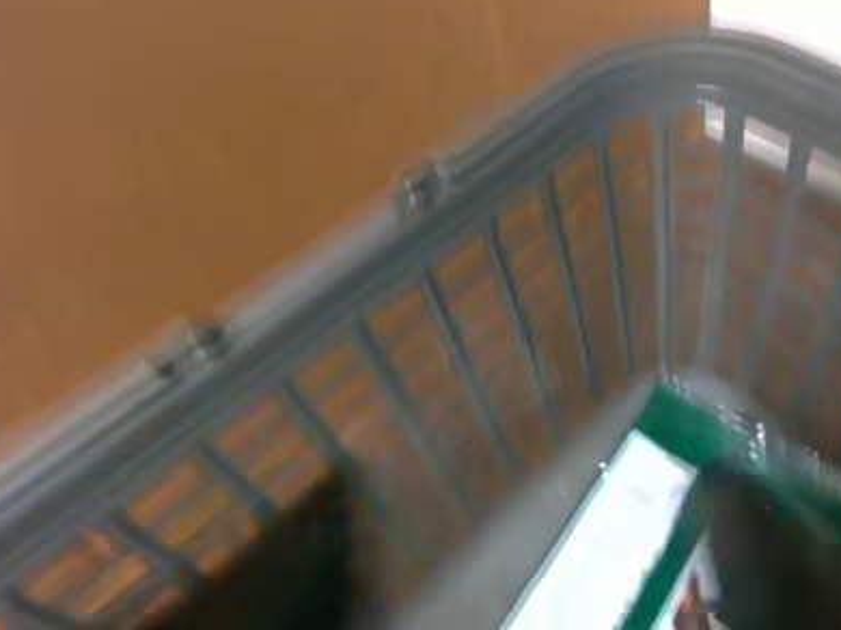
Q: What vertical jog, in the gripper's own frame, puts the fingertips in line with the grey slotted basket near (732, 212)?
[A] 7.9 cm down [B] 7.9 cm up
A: A
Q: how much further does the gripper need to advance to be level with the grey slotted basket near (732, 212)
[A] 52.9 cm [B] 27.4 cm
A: B
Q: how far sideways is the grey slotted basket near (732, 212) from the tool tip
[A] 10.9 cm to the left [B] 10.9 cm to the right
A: B
